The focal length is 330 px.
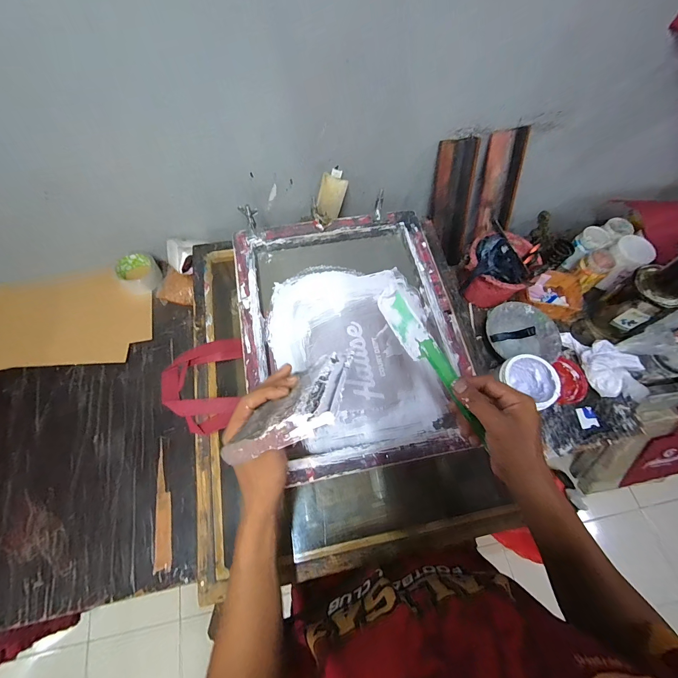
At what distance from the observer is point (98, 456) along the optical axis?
0.651 metres

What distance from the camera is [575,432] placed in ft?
2.264

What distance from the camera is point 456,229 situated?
804 millimetres

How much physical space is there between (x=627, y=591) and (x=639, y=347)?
61.3cm

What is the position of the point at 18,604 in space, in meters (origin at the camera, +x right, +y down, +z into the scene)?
(-0.539, 0.446, 0.553)

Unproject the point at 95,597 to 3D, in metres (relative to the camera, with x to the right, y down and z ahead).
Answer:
(-0.414, 0.440, 0.560)

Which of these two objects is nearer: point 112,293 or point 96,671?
point 112,293

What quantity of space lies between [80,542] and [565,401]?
991 mm

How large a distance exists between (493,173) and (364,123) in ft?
1.007

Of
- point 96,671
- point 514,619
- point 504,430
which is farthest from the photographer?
point 96,671

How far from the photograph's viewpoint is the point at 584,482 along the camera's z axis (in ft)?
4.379

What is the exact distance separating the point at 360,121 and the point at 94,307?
0.745 m

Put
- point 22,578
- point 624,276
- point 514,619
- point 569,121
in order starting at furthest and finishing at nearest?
point 624,276 → point 569,121 → point 22,578 → point 514,619

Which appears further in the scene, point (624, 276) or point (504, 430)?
point (624, 276)

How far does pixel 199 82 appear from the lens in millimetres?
683

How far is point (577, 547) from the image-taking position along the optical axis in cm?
33.1

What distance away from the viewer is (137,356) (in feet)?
2.386

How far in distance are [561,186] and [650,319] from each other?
0.458 metres

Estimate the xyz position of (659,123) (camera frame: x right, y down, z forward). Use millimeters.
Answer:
(787, -530, 822)

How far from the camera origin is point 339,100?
0.708 metres

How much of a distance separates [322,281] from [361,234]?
0.420 ft

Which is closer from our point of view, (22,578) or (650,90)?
(22,578)

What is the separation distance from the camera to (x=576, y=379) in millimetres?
743
